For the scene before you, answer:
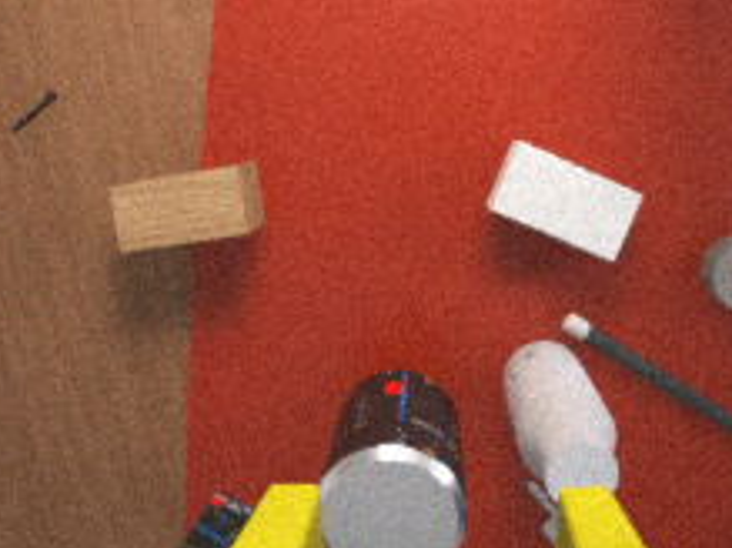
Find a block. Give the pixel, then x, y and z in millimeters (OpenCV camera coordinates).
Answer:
[188,208], at (-86, -32, 424)

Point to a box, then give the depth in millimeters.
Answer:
[563,202], 422 millimeters

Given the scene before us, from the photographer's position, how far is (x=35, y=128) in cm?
47.2

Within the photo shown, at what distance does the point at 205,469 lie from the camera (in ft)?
1.633

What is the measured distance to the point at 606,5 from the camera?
1.431ft

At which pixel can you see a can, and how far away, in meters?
(396,479), 0.361 meters

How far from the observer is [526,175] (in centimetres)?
42.1

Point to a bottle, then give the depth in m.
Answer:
(559, 419), 0.365 m

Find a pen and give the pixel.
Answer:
(653,375)

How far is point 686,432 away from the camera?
473mm
